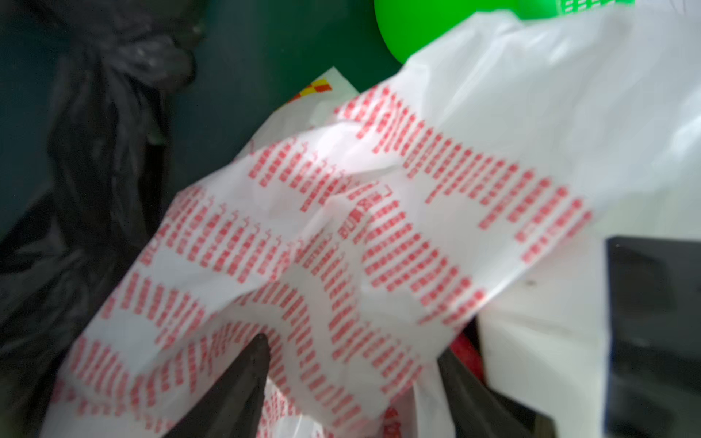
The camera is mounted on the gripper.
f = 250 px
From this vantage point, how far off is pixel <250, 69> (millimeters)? 113 millimeters
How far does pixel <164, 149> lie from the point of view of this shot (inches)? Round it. 4 inches
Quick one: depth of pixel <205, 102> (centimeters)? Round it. 10 centimeters
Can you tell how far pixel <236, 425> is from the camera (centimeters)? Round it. 7 centimeters
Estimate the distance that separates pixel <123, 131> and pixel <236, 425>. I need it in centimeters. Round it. 10 centimeters
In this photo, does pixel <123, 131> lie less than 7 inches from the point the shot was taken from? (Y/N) Y
